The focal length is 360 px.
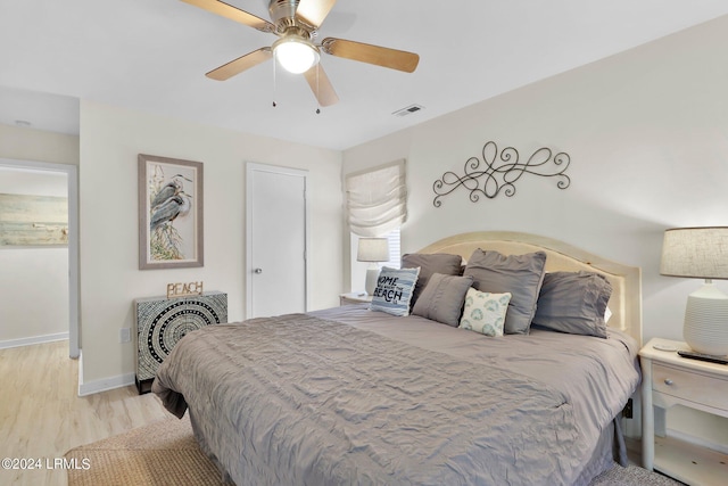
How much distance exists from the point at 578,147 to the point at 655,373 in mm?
1518

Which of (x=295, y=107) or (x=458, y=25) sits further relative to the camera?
(x=295, y=107)

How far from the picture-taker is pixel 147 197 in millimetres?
3387

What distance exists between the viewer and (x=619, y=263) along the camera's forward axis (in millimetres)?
2318

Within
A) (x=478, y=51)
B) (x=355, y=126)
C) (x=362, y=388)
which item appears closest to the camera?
(x=362, y=388)

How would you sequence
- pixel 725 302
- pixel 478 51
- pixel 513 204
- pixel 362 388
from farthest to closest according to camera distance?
pixel 513 204 → pixel 478 51 → pixel 725 302 → pixel 362 388

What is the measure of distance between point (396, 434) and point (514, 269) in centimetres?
164

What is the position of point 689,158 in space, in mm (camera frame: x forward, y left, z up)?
(2105, -1908, 493)

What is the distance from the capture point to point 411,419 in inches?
44.1

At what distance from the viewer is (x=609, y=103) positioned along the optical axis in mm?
2412

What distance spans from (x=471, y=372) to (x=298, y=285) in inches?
125

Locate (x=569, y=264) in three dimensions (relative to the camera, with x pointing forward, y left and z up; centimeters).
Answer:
(251, -143, -15)

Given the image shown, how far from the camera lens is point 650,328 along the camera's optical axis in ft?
7.34

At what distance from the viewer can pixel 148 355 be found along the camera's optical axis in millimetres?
3137

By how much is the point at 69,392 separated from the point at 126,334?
2.02ft

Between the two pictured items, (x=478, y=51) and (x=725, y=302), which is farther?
(x=478, y=51)

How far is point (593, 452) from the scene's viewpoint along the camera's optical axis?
5.19 ft

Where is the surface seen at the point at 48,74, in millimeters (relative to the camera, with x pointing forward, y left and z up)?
(2590, 2273, 1212)

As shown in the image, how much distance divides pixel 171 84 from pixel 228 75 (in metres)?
1.03

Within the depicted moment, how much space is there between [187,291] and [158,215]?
78 centimetres

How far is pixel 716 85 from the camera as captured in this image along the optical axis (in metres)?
2.02

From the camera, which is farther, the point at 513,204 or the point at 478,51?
the point at 513,204

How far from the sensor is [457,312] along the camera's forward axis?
2396mm
